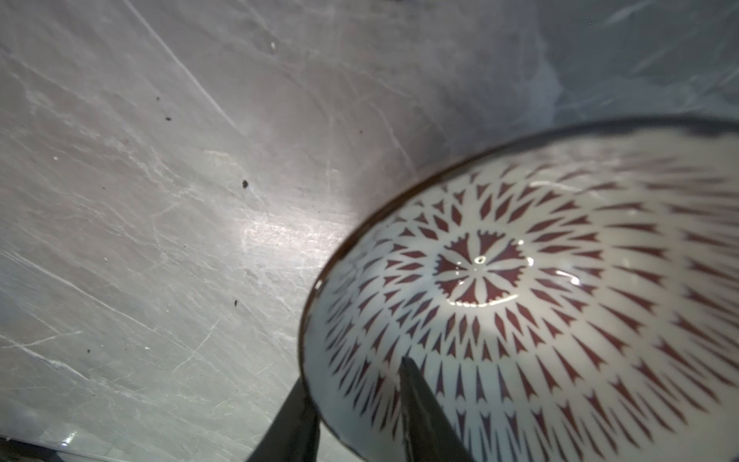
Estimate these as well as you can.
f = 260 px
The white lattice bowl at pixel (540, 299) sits 0.100 meters from the camera.
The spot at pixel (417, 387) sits 0.077 meters from the camera.
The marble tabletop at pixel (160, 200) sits 0.120 meters from the camera.
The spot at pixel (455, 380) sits 0.104 meters from the camera.
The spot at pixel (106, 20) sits 0.089 meters from the camera.
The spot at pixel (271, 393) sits 0.184 meters from the camera.
